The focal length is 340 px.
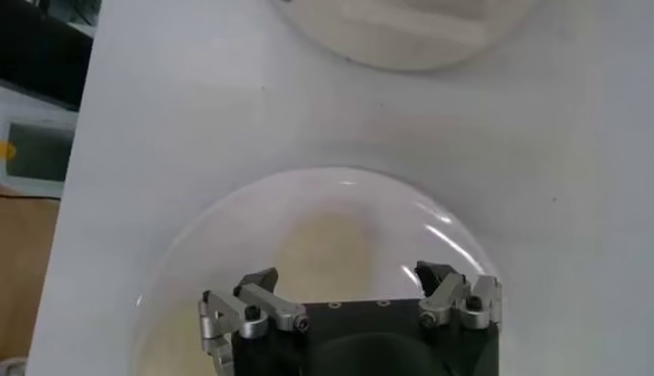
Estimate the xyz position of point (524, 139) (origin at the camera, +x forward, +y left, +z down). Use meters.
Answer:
(0.341, -0.199, -0.056)

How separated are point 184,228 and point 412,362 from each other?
0.222 metres

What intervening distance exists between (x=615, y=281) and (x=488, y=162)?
174 mm

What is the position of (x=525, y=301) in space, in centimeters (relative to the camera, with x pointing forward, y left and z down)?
(32.0, -18.8, 10.3)

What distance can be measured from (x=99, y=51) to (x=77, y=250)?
6.78 inches

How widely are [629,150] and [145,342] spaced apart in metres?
0.499

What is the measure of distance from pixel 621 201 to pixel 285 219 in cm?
34.5

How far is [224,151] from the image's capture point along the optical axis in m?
0.295

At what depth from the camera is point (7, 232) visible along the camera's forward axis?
0.955 metres

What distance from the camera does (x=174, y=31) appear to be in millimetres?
302

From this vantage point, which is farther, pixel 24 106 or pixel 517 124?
pixel 24 106

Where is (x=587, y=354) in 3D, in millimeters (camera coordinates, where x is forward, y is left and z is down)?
(321, -248, 154)

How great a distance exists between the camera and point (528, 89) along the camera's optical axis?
13.69 inches

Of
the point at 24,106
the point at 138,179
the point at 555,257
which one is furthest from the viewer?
the point at 24,106

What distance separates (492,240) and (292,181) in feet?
0.654

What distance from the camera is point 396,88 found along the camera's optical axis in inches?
12.90

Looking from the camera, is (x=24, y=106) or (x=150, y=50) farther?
(x=24, y=106)

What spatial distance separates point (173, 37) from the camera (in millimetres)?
301

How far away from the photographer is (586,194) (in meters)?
0.341

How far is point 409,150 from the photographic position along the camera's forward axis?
0.325 metres

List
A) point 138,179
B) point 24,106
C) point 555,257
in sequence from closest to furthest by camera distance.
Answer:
point 138,179
point 555,257
point 24,106

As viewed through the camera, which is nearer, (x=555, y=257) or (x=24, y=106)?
(x=555, y=257)

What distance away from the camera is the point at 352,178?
292 millimetres
